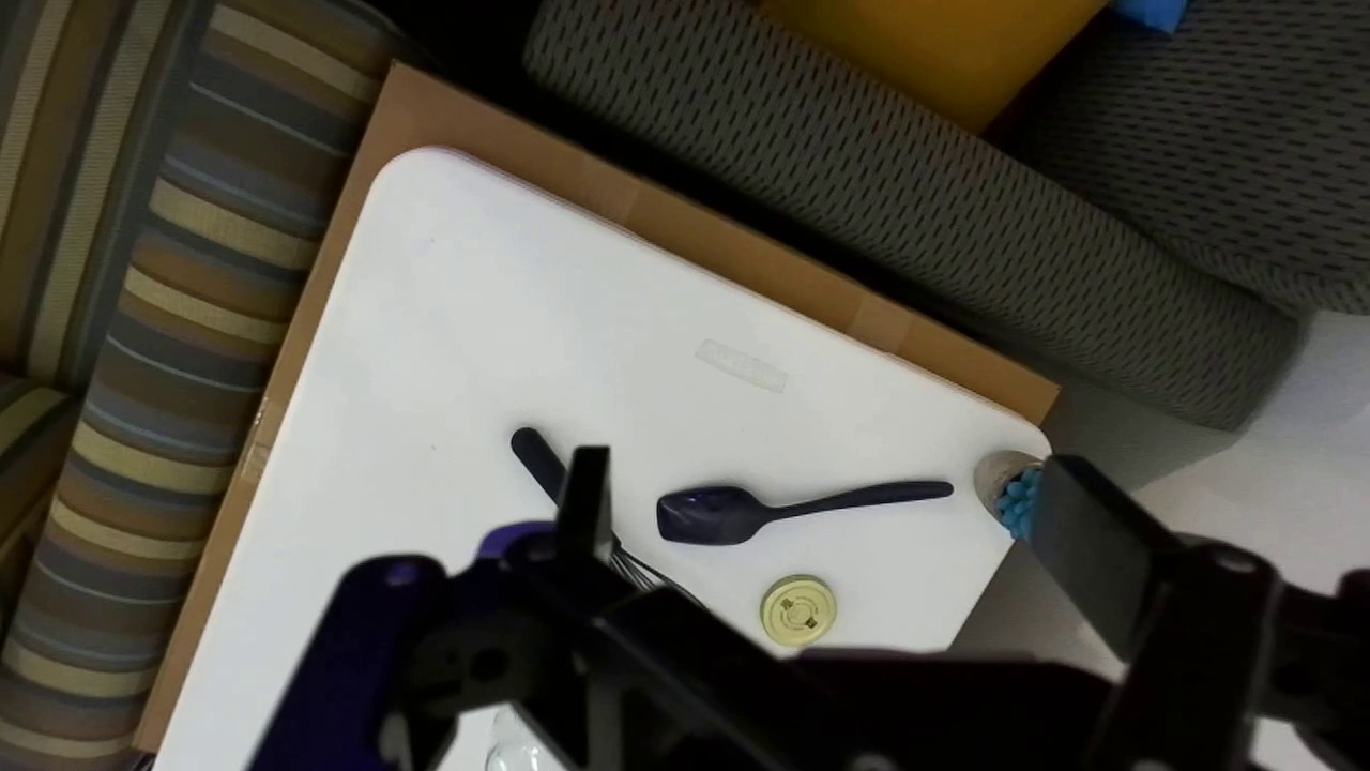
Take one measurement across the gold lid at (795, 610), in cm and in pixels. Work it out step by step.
Real size ≈ 6.6 cm
Opposite edges: (761, 610), (835, 610)
Size in pixels = 835 − 761 = 74 px
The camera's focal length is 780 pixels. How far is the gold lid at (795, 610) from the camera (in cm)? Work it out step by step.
Distance = focal length × real size / size in pixels = 780 × 6.6 / 74 = 69.6 cm
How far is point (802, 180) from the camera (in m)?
0.65
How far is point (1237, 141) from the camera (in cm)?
67.0
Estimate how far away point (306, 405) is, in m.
0.58
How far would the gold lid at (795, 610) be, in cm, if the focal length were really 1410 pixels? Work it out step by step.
Distance = focal length × real size / size in pixels = 1410 × 6.6 / 74 = 125.8 cm
